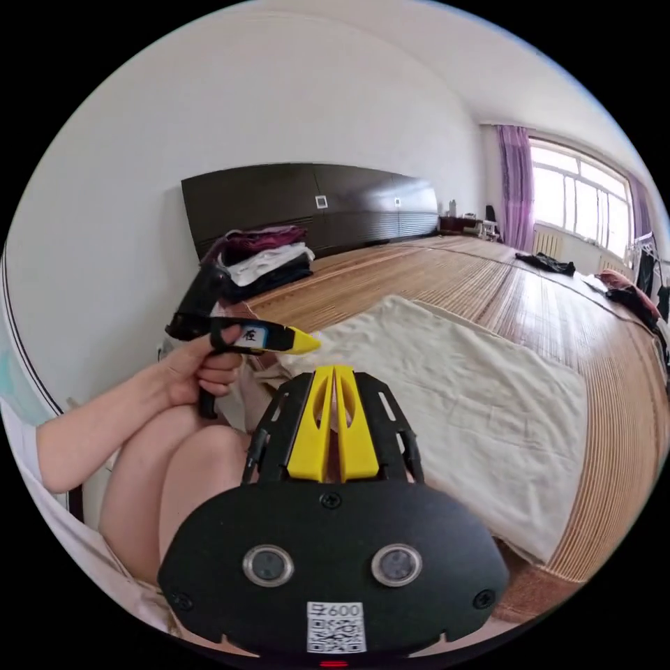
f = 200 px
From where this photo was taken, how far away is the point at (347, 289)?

67.6 cm.

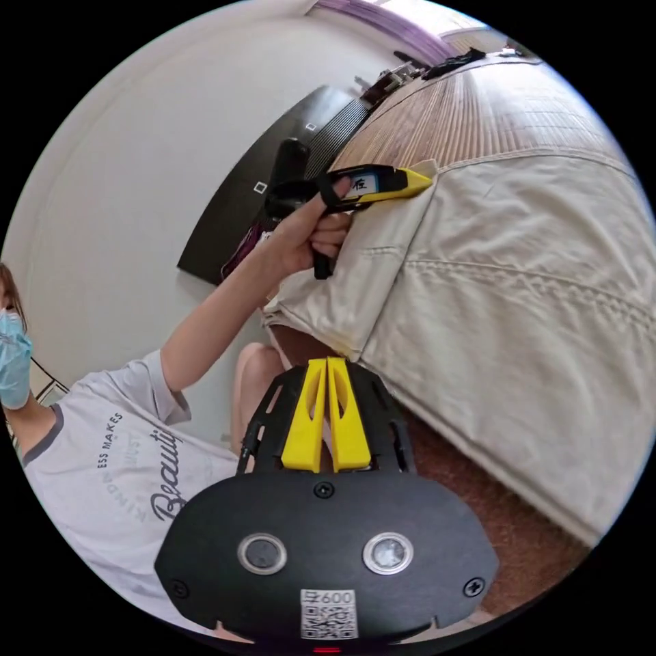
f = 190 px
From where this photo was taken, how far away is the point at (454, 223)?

15.8 cm.

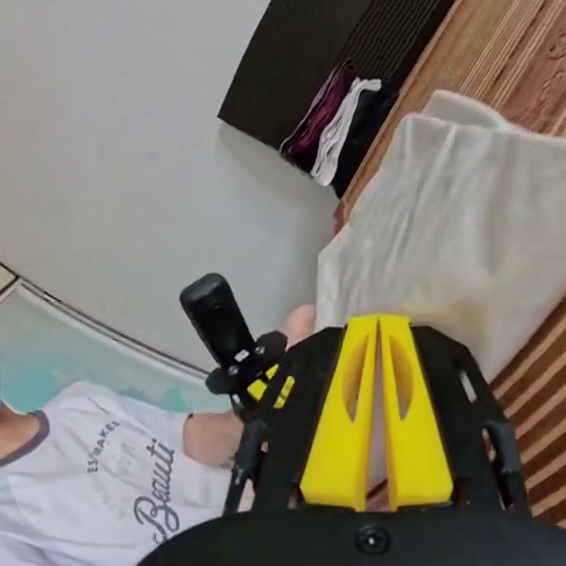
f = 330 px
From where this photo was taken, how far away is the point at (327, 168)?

102.7 cm.

